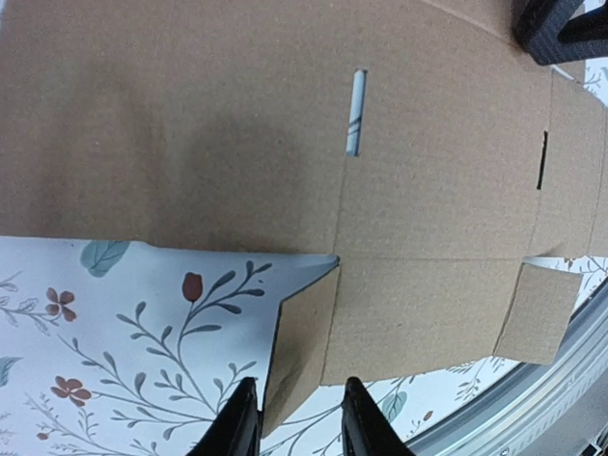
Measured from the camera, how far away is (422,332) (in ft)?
0.462

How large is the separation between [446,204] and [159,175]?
10.7 centimetres

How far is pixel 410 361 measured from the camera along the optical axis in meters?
0.145

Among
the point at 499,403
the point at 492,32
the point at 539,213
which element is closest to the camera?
the point at 492,32

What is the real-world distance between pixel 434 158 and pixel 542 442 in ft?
1.259

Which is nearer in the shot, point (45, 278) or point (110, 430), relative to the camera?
point (45, 278)

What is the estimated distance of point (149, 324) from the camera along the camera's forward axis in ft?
0.358

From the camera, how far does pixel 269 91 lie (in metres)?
0.097

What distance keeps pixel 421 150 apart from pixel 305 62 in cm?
5.3

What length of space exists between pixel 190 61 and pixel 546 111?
0.534ft

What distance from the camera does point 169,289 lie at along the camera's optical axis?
4.23 inches

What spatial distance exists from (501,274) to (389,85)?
109 mm

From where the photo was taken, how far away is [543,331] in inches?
5.63

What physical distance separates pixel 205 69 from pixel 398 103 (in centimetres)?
6.7

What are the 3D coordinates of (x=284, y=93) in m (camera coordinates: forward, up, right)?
(0.099, 0.043, -0.006)

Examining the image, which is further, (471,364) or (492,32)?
(471,364)

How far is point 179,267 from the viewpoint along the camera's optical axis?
10.6 centimetres

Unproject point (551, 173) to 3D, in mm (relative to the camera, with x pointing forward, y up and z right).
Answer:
(139, 29, 131)

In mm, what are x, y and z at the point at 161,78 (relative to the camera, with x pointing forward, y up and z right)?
(88, 46, -44)

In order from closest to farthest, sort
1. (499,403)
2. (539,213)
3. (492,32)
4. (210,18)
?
(210,18) → (492,32) → (539,213) → (499,403)

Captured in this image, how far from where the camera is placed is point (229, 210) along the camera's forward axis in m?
0.104

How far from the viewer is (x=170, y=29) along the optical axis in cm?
8.4
